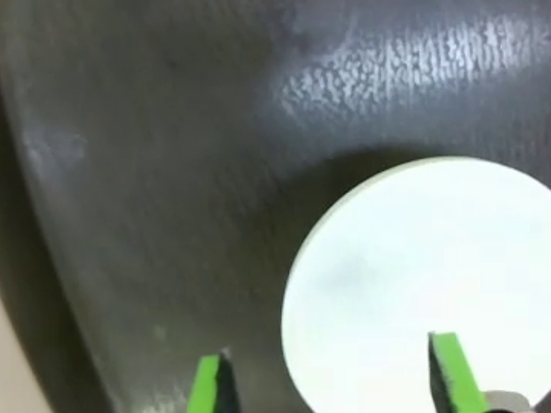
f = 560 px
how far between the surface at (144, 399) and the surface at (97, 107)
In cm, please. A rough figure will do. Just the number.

13

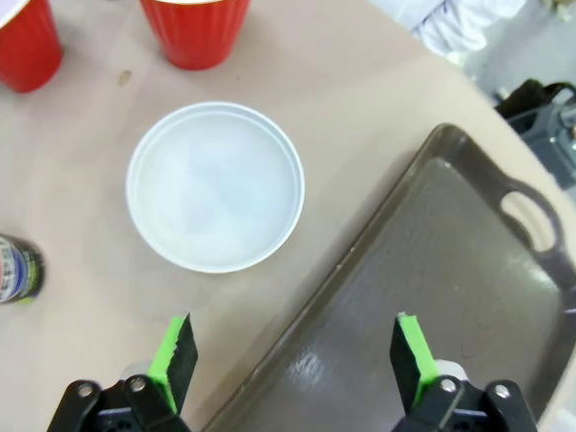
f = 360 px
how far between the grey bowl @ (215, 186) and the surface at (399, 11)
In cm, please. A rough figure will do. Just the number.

35

